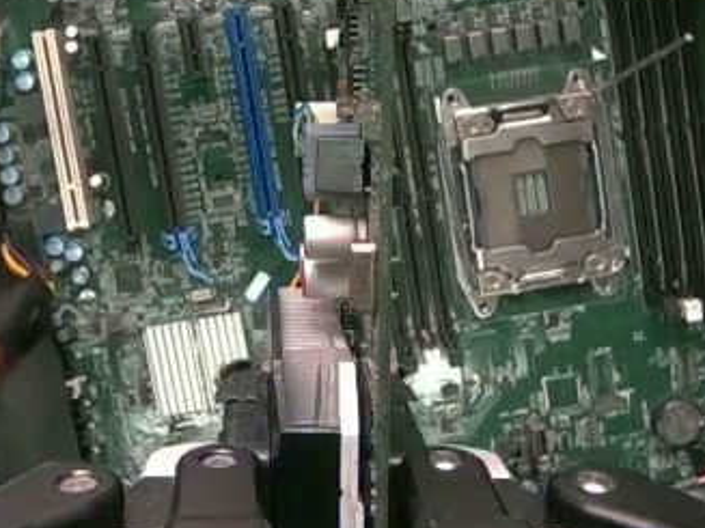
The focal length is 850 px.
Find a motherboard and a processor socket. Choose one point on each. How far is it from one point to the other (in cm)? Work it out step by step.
Motherboard: pixel (184, 91), depth ≈ 37.2 cm
Processor socket: pixel (533, 205), depth ≈ 37.4 cm
Offset in the image plane ≈ 16.2 cm
Depth offset = 37.4 - 37.2 = 0.2 cm
Total distance = sqrt(offset in the image plane^2 + depth offset^2) = sqrt(16.2^2 + 0.2^2) = 16.2 cm
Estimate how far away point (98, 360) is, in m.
0.379
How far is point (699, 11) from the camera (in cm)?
36.9
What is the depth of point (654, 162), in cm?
37.3
